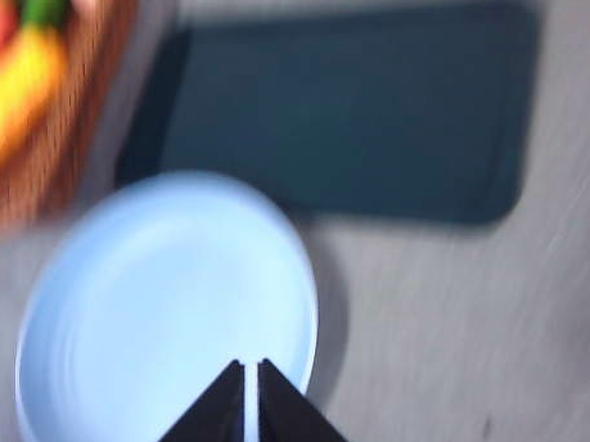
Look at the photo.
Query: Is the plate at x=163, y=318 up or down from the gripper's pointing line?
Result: Down
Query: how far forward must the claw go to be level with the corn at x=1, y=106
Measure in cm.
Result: 35.3 cm
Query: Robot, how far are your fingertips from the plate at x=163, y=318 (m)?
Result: 0.251 m
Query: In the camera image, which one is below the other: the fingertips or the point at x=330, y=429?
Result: The point at x=330, y=429
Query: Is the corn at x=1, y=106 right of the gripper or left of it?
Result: Left
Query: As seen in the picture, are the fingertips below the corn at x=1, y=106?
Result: Yes
